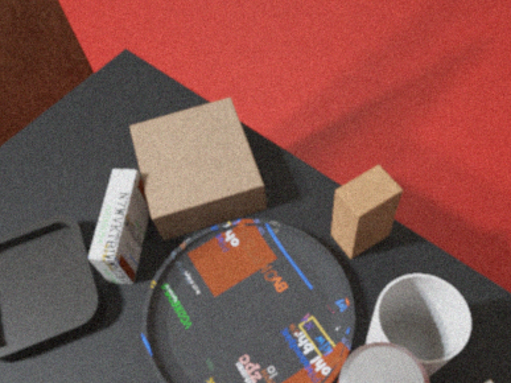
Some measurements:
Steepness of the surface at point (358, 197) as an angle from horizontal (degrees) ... 0
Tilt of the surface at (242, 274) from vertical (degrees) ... 90
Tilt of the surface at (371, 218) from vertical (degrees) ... 0
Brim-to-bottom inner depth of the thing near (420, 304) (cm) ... 9.3
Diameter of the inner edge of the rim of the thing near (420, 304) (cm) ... 6.0
